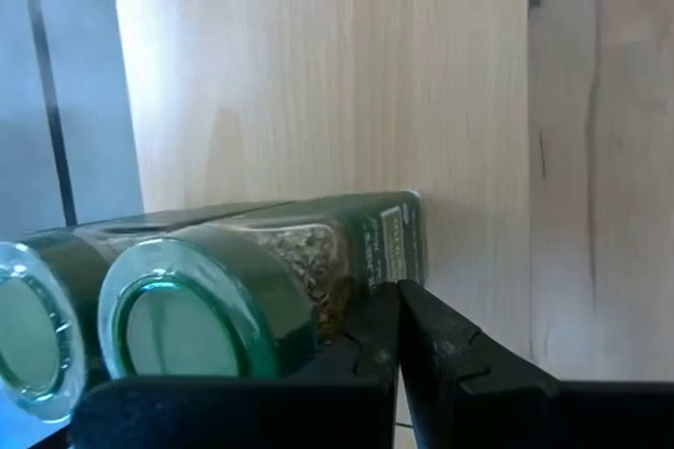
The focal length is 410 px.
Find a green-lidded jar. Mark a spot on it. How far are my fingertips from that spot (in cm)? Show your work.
Where the fingertips would meet: at (399, 298), depth ≈ 11.0 cm
Green-lidded jar: at (205, 306), depth ≈ 7.3 cm
Forward = object depth − fingertip depth = 7.3 − 11.0 = -3.7 cm
Right of the fingertips ≈ -3.9 cm
Down from the fingertips ≈ -0.5 cm
Total distance = √(forward² + right² + down²) = √((-3.7)² + (-3.9)² + (-0.5)²) = 5.4 cm
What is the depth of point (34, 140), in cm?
154.6
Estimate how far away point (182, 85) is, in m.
0.19
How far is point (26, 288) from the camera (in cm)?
8.8
